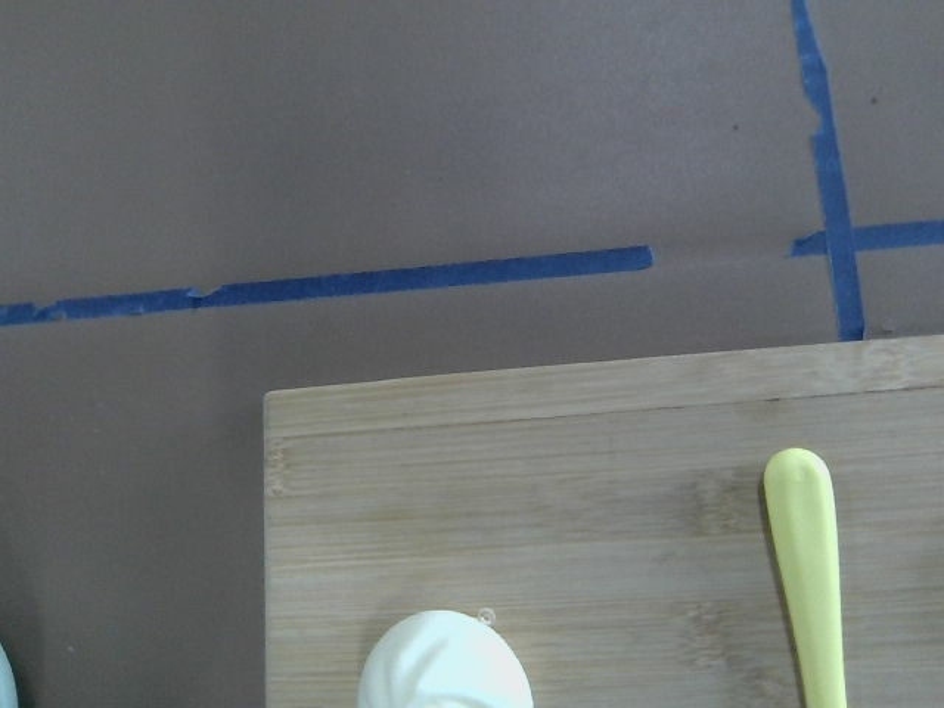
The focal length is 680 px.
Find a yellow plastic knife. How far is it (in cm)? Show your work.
Location: (804, 574)
Edges: (779, 583), (840, 574)
Size in pixels = sqrt((840 - 779)^2 + (583 - 574)^2) = 62 px
Physical size: about 2.1 cm
Distance = focal length * physical size / size in pixels = 680 * 2.1 / 62 = 23.0 cm
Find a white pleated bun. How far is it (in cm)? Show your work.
Location: (443, 665)
Edges: (366, 659), (516, 659)
Size in pixels = 516 - 366 = 150 px
Physical size: about 5.1 cm
Distance = focal length * physical size / size in pixels = 680 * 5.1 / 150 = 23.1 cm
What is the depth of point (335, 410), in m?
0.27
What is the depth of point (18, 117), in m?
0.33
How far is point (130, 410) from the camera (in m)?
0.30
